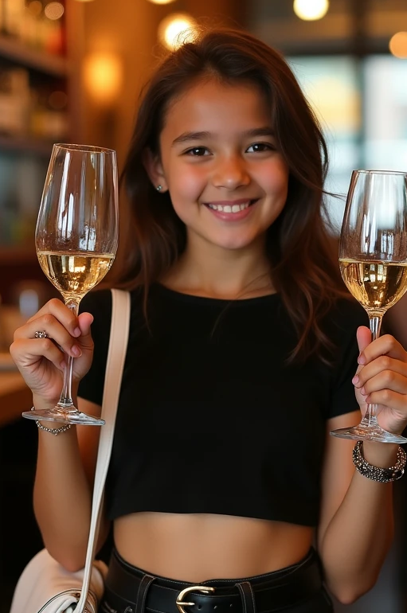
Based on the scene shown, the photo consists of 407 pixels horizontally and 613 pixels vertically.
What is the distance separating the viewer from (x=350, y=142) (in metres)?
9.57

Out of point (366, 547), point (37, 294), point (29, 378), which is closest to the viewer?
point (29, 378)

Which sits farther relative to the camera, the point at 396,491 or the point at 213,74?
the point at 396,491

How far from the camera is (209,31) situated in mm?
1627

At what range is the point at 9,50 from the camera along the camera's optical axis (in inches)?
171

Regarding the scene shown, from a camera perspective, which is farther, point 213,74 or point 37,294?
point 37,294

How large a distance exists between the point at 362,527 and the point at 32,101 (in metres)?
3.76

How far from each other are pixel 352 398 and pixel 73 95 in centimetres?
395

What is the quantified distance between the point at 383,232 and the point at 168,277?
54 centimetres

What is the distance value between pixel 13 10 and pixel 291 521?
11.5ft

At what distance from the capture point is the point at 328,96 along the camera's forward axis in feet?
31.3

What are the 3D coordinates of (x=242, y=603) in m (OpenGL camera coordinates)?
(0.05, -0.39, -1.35)

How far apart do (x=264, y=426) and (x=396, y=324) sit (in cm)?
566

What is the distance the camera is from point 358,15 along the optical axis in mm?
9417

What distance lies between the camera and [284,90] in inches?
60.1

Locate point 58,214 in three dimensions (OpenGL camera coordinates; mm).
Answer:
(-168, 106, -1197)

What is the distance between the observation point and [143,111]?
1.63 m

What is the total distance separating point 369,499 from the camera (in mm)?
1400

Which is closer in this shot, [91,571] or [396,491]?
[91,571]

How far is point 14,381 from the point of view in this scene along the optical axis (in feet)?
9.01

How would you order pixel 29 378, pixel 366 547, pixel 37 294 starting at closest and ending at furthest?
pixel 29 378 < pixel 366 547 < pixel 37 294

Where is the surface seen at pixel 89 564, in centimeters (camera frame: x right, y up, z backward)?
(-15, -34, -135)

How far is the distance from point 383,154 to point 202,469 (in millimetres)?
8500
